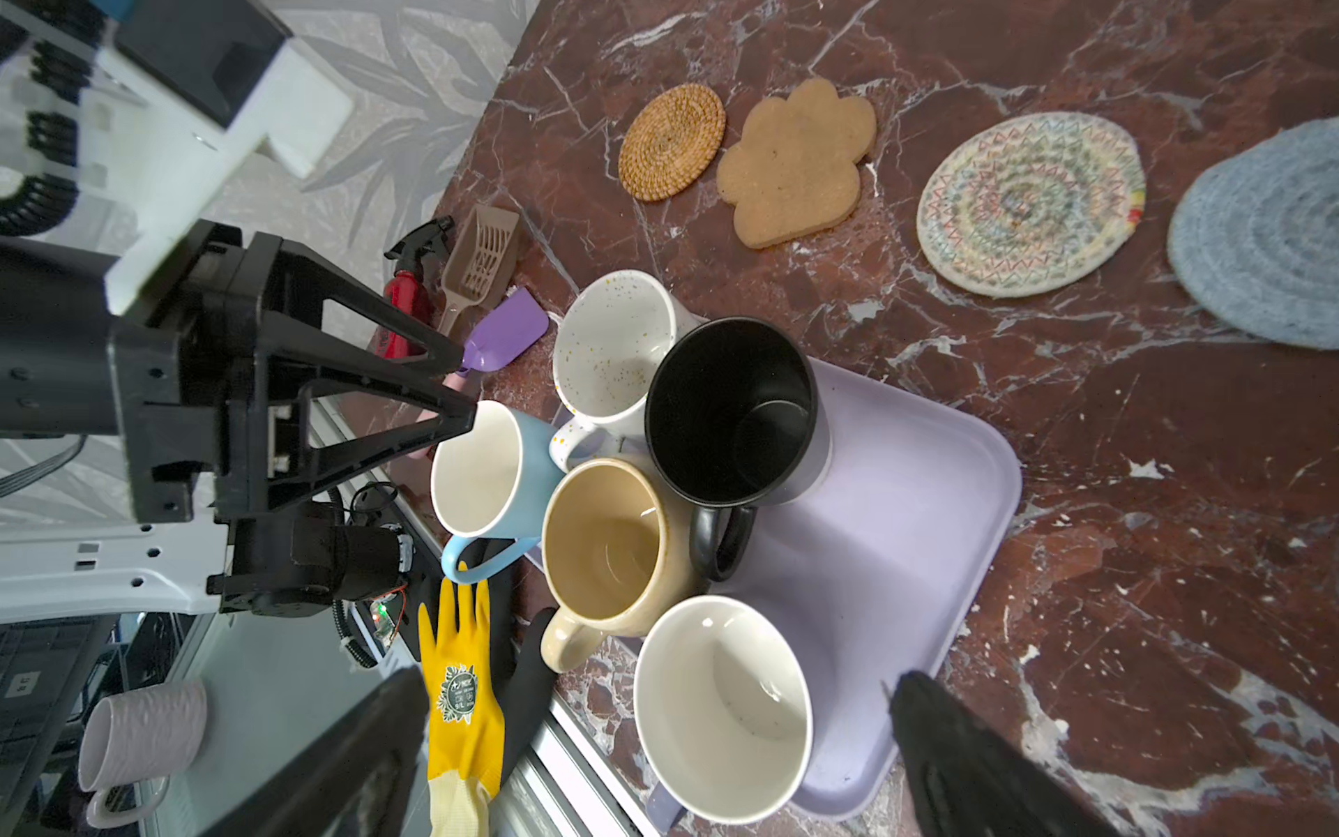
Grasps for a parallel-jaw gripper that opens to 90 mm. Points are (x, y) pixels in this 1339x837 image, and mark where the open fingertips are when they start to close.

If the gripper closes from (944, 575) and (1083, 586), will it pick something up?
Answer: No

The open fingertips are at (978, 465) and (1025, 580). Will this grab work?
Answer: No

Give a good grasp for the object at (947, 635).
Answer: [[962, 462], [1029, 439]]

